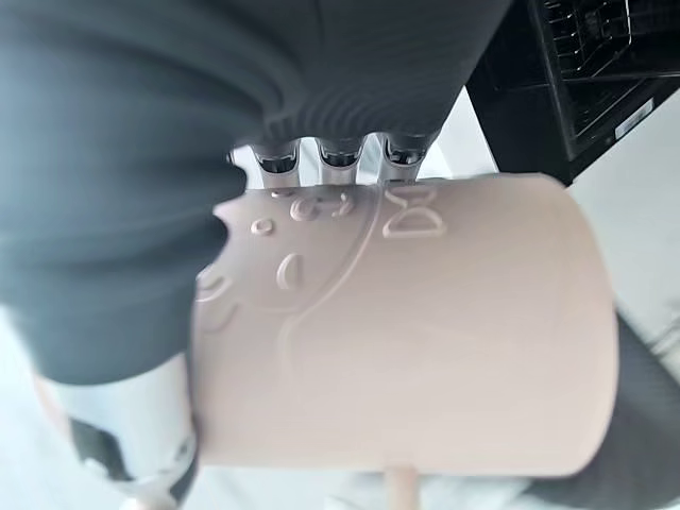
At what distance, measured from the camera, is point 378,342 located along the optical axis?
0.07 m

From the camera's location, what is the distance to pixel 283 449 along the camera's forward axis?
0.09 metres

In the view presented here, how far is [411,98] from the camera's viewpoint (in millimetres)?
75

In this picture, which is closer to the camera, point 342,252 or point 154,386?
point 154,386

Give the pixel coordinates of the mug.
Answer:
(425, 340)

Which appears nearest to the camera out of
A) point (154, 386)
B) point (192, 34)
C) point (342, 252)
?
point (192, 34)

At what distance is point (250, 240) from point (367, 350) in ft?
0.13

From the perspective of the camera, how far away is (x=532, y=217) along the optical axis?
76 millimetres

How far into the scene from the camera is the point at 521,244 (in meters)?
0.07

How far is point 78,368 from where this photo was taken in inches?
2.22

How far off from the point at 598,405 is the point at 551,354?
0.049ft

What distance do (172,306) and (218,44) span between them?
0.133ft

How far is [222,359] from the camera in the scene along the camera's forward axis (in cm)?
7.8

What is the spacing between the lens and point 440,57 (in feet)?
0.20

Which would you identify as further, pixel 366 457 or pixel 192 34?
pixel 366 457

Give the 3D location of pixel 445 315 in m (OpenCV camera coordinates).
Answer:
(0.026, 0.009, 0.073)

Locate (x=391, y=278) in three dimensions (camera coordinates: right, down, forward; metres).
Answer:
(0.016, 0.002, 0.077)
